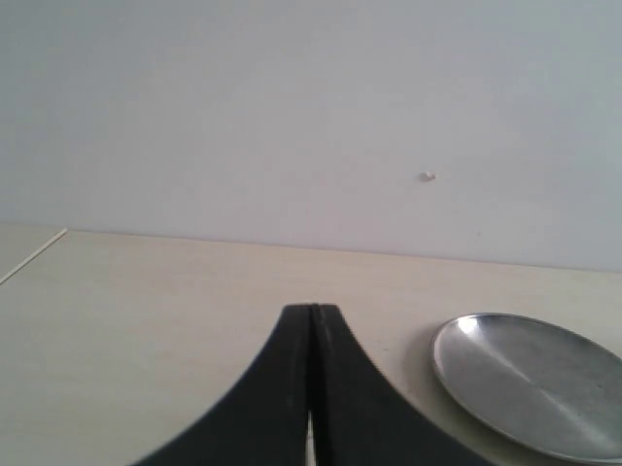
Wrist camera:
- fingertips to the plate near x=538, y=382, full move in tool frame pls
- Right 219 mm; down 245 mm; forward 276 mm.
